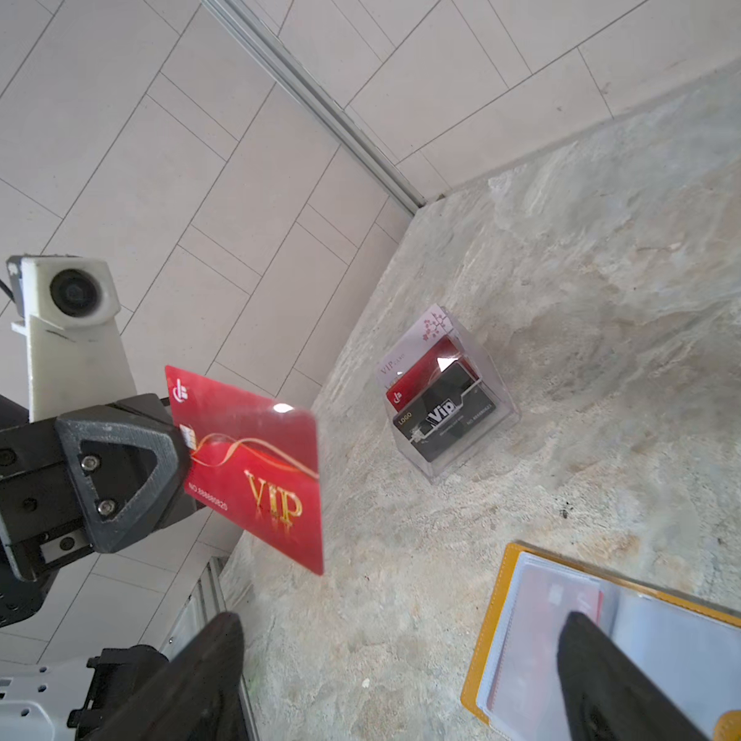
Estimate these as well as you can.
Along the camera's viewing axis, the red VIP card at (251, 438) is 14.2 cm out.
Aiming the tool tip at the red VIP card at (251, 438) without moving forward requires 4.7 cm to the left and 1.2 cm up.
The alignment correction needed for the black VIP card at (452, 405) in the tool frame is 5.9 cm to the right and 9.1 cm down.
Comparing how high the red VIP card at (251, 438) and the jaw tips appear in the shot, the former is higher.
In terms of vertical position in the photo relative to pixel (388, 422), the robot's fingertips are further down.
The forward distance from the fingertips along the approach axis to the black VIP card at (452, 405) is 27.8 cm.
